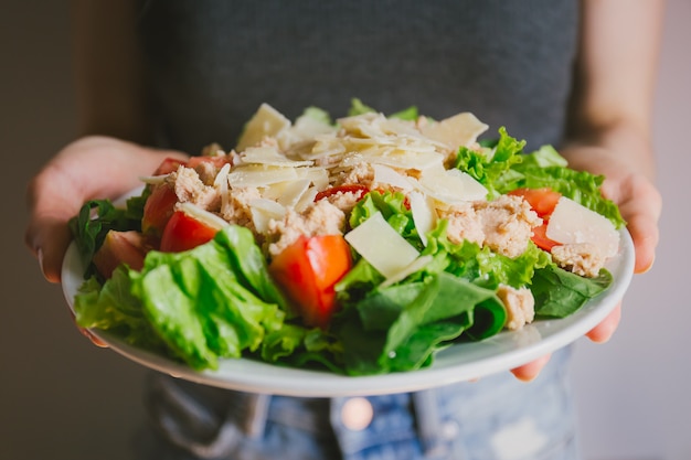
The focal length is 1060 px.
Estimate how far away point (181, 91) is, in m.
0.807
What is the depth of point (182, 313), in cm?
45.8
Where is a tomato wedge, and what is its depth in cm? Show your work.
Location: (312, 275)
Endpoints: (306, 324), (318, 236)
Apparent span = √((318 − 306)² + (324 − 236)²) = 89 px
Actual span ≈ 4.0 cm
Distance from the camera = focal length × actual span / apparent span = 1060 × 4.0 / 89 = 47.6 cm
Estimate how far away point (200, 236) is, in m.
0.497
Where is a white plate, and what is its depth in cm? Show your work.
Location: (375, 385)
Endpoints: (97, 337), (618, 301)
Apparent span = √((618 − 97)² + (337 − 301)²) = 522 px
Actual span ≈ 22.6 cm
Distance from the camera = focal length × actual span / apparent span = 1060 × 22.6 / 522 = 45.9 cm
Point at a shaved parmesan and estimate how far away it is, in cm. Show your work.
Location: (404, 159)
Endpoints: (362, 156), (443, 161)
Apparent span = √((443 − 362)² + (161 − 156)²) = 81 px
Actual span ≈ 4.2 cm
Distance from the camera = focal length × actual span / apparent span = 1060 × 4.2 / 81 = 55.0 cm
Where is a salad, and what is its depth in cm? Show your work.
Location: (343, 245)
Endpoints: (83, 263), (622, 218)
Apparent span = √((622 − 83)² + (263 − 218)²) = 541 px
Actual span ≈ 25.9 cm
Distance from the camera = focal length × actual span / apparent span = 1060 × 25.9 / 541 = 50.7 cm
